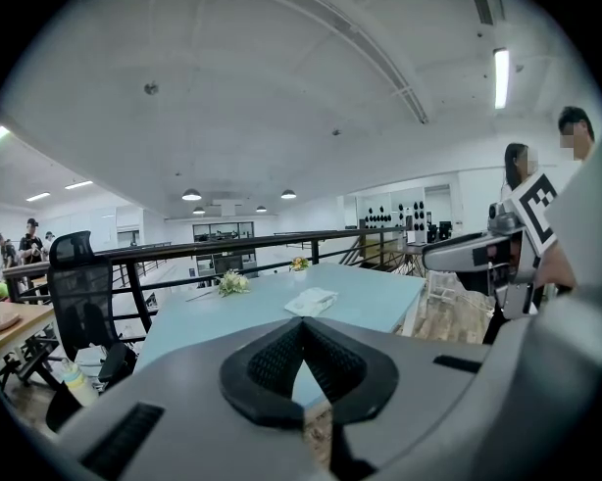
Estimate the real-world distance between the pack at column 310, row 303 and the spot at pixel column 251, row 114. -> 11.5 feet or so.
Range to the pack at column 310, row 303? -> 1.6 feet.
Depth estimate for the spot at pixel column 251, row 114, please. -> Maybe 7.8 feet.
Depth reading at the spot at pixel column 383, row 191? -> The spot at pixel column 383, row 191 sits about 16.2 feet away.
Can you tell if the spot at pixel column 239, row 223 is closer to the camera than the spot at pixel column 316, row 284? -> No
